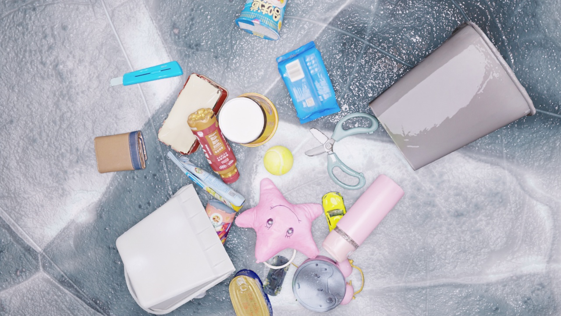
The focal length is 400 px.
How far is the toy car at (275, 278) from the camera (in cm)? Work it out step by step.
Opposite edges: (282, 256), (269, 295)
Actual size ~ 9.4 cm
Size in pixels = sqrt((282 - 269)**2 + (295 - 256)**2) = 41 px
Depth = focal length * actual size / size in pixels = 400 * 9.4 / 41 = 91.7 cm
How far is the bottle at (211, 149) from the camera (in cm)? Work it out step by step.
Opposite edges: (197, 110), (232, 182)
Actual size ~ 17.1 cm
Size in pixels = sqrt((232 - 197)**2 + (182 - 110)**2) = 80 px
Depth = focal length * actual size / size in pixels = 400 * 17.1 / 80 = 85.5 cm
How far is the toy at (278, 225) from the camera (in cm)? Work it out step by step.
Opposite edges: (237, 216), (319, 215)
Actual size ~ 17.8 cm
Size in pixels = sqrt((319 - 237)**2 + (216 - 215)**2) = 82 px
Depth = focal length * actual size / size in pixels = 400 * 17.8 / 82 = 86.8 cm
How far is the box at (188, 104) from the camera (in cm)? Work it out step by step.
Opposite edges: (211, 80), (172, 149)
Actual size ~ 17.3 cm
Size in pixels = sqrt((211 - 172)**2 + (149 - 80)**2) = 79 px
Depth = focal length * actual size / size in pixels = 400 * 17.3 / 79 = 87.6 cm
